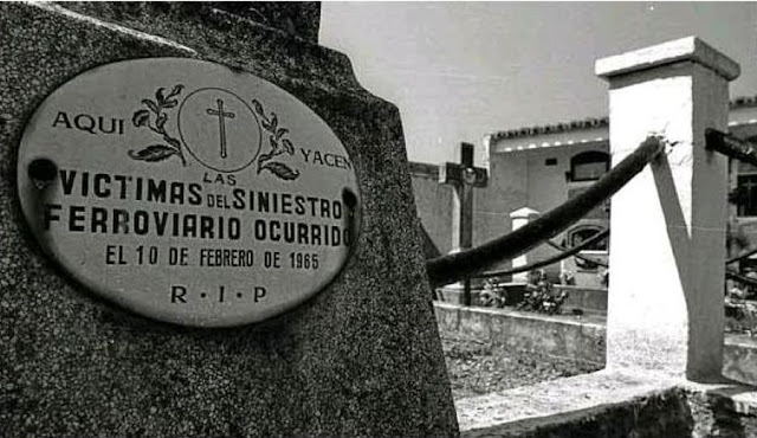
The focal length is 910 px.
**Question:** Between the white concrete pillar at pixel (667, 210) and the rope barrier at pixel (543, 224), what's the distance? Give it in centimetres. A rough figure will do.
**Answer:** 55 centimetres

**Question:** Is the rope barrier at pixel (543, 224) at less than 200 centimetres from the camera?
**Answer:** no

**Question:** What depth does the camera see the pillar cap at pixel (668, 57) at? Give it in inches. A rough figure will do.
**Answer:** 106 inches

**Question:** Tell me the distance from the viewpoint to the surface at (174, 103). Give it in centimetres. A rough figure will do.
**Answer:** 172 centimetres

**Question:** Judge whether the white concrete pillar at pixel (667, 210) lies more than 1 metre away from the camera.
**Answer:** yes

